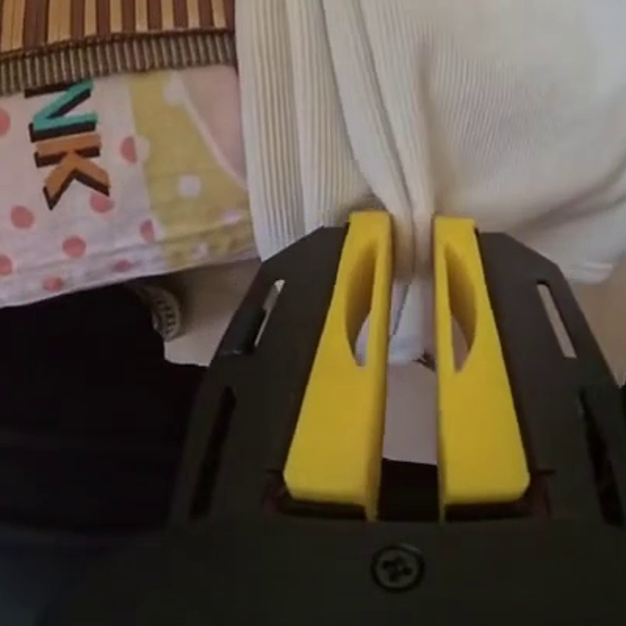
Measured in 3D, the distance from the spot at pixel (185, 202) to the spot at pixel (113, 193) is 3.6 centimetres.
Seen from the camera, the spot at pixel (113, 193) lies at a depth of 19.9 centimetres.
The spot at pixel (125, 182) is at a depth of 19.8 centimetres.
